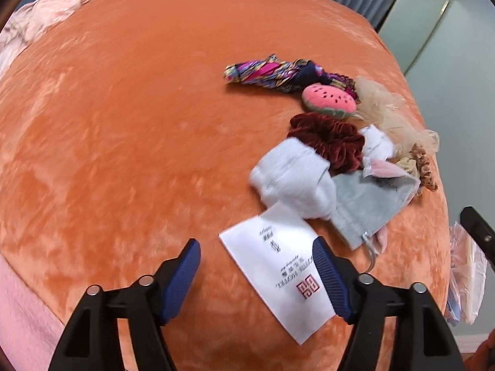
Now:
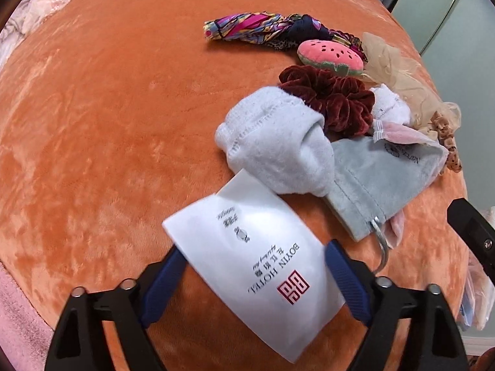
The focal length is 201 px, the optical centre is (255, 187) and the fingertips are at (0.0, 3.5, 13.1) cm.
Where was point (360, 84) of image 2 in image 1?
[354, 129]
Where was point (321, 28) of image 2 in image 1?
[322, 73]
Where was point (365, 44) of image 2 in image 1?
[358, 85]
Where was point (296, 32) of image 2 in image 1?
[302, 78]
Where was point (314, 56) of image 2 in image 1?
[317, 103]
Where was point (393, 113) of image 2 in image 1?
[379, 150]
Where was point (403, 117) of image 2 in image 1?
[387, 152]
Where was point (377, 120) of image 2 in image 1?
[366, 157]
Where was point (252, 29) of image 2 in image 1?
[266, 76]
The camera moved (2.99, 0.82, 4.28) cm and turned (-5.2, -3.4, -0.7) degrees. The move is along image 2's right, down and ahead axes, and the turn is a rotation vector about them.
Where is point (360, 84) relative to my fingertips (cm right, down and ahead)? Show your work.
Match in image 1: (354, 129)
Lens distortion: too large to triangulate
Depth ≈ 13.8 cm
Right of the camera ≈ 9.1 cm
Down from the camera ≈ -8.8 cm
From the fingertips = (right, down, depth) − fingertips = (9.1, -8.8, 13.8) − (0.0, 3.5, 13.1) = (9.1, -12.3, 0.7) cm
If I closed now, would that point be between the fingertips? no
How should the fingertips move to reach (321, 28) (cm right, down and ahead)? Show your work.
Match in image 1: (322, 73)
Lens distortion: too large to triangulate
Depth ≈ 16.1 cm
Right of the camera ≈ 7.4 cm
Down from the camera ≈ -17.7 cm
From the fingertips = (right, down, depth) − fingertips = (7.4, -17.7, 16.1) − (0.0, 3.5, 13.1) = (7.4, -21.2, 3.0) cm
If I closed now, would that point be between the fingertips? no
